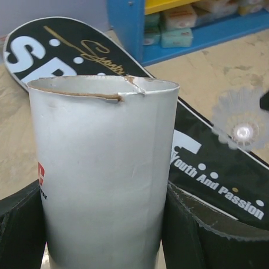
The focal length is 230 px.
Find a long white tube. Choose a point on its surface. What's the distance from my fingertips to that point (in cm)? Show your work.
Where the fingertips would meet: at (105, 180), depth ≈ 14.8 cm
Long white tube: at (103, 135), depth ≈ 7.6 cm
Ahead = object depth - fingertip depth = 7.6 - 14.8 = -7.2 cm
Right of the fingertips ≈ 0.3 cm
Down from the fingertips ≈ -2.7 cm
Straight-line distance = √(ahead² + right² + down²) = √((-7.2)² + 0.3² + (-2.7)²) = 7.7 cm
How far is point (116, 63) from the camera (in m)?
0.512
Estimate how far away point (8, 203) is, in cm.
9.4
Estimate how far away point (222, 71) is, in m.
0.522
